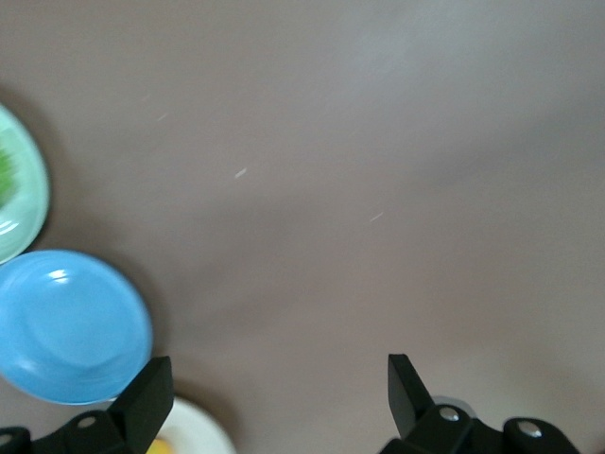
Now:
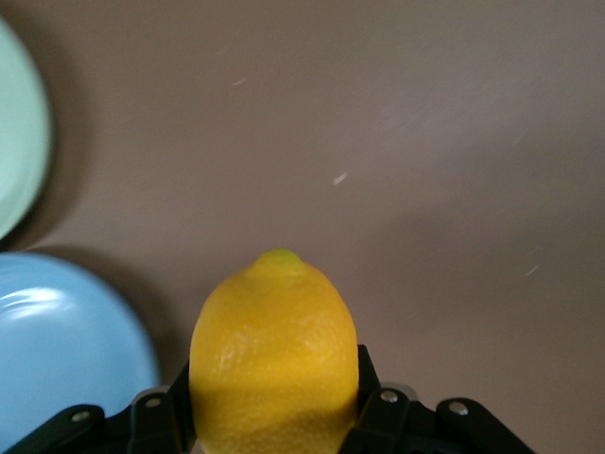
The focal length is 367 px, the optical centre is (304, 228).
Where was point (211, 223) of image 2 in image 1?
[164, 212]
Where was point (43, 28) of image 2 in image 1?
[24, 95]
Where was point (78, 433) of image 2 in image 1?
on the gripper
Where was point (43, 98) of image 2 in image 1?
[36, 145]
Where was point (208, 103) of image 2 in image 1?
[146, 132]
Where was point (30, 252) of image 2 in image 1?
[51, 245]
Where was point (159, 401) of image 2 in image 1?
on the gripper
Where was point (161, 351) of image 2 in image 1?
[148, 297]
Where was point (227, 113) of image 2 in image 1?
[160, 137]
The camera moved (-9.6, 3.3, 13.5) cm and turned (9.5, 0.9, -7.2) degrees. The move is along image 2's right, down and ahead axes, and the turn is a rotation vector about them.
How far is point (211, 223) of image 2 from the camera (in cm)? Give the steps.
Match in image 1: (164, 212)
Lens distortion: small
Corrected for the turn = (164, 212) rotated by (-9.5, -0.9, 7.2) degrees = (156, 255)
Parallax in x = 156 - 211 = -55 px
Pixels from centre = 156 - 304 = -148 px
Depth = (focal length * move right - pixels from centre * move ahead) / parallax = (367 * (-9.6) - (-148) * 13.5) / (-55) = (-3523.2 - (-1998)) / (-55) = -1525.2 / (-55) = 27.7 cm
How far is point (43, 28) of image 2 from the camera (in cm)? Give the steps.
Match in image 1: (24, 95)
Lens distortion: small
Corrected for the turn = (24, 95) rotated by (-9.5, -0.9, 7.2) degrees = (44, 127)
Parallax in y = 127 - 28 = 99 px
Pixels from centre = 127 - 228 = -101 px
Depth = (focal length * move down - pixels from centre * move ahead) / parallax = (367 * 3.3 - (-101) * 13.5) / 99 = (1211.1 - (-1363.5)) / 99 = 2574.6 / 99 = 26.0 cm
